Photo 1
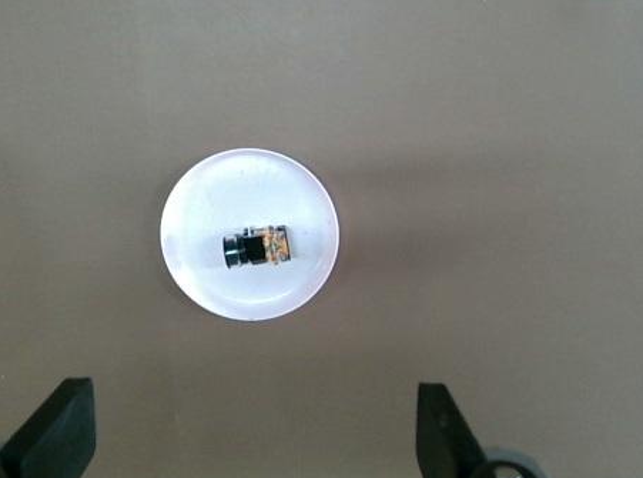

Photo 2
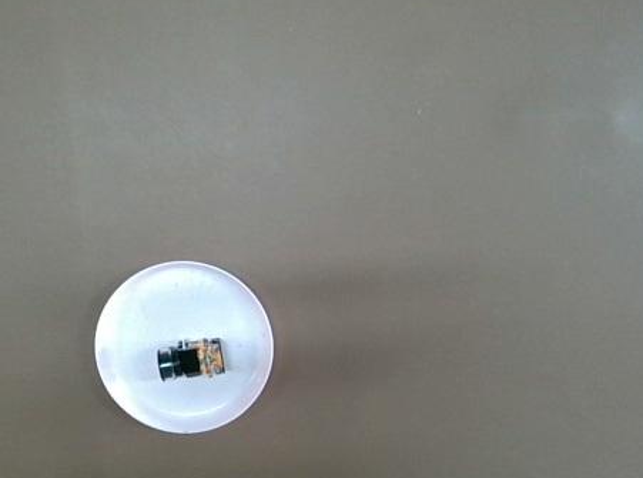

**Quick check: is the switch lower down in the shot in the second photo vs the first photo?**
Yes.

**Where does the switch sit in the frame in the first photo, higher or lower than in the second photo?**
Higher.

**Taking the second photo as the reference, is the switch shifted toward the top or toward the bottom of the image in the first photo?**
Toward the top.

